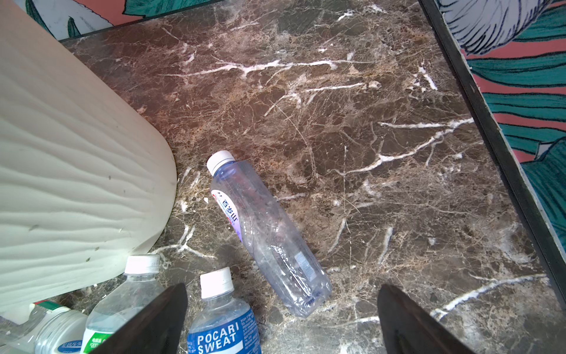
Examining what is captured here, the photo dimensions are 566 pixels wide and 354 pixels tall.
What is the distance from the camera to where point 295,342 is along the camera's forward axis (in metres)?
0.216

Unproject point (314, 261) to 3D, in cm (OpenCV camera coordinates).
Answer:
(3.2, 7.0, 18.8)

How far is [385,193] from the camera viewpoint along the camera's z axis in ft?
0.796

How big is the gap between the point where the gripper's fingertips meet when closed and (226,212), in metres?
0.128

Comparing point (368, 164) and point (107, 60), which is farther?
point (107, 60)

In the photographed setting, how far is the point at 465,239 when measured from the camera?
22.2 cm

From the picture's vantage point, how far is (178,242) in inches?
9.97

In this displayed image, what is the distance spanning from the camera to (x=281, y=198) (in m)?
0.254

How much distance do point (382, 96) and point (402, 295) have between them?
0.264 m

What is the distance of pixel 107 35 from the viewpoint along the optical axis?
35.0cm

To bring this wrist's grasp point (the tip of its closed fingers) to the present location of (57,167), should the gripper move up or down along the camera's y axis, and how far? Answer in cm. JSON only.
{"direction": "up", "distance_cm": 6.0}

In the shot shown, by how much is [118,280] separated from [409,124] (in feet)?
1.372

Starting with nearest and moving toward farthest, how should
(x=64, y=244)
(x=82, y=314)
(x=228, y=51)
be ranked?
(x=64, y=244)
(x=82, y=314)
(x=228, y=51)

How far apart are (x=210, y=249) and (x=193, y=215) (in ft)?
0.156

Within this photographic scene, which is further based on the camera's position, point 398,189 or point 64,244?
point 398,189

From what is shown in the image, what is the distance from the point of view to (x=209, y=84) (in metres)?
0.306

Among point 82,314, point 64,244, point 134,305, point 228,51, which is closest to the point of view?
point 64,244

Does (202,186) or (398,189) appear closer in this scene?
(398,189)

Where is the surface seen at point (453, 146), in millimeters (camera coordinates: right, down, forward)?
(217, -43, 248)

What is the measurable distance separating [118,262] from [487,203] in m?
0.420

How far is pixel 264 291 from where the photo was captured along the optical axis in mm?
231

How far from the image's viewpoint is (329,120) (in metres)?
0.272

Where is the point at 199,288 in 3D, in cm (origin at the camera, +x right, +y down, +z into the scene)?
(-9.7, 11.9, 23.8)

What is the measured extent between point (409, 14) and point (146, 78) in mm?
421

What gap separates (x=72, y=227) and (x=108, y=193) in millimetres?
32

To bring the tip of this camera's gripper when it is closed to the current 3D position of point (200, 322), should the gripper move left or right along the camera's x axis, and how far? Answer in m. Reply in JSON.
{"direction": "left", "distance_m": 0.073}

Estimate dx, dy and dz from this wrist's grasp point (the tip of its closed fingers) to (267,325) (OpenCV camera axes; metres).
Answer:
(-0.013, 0.099, 0.128)
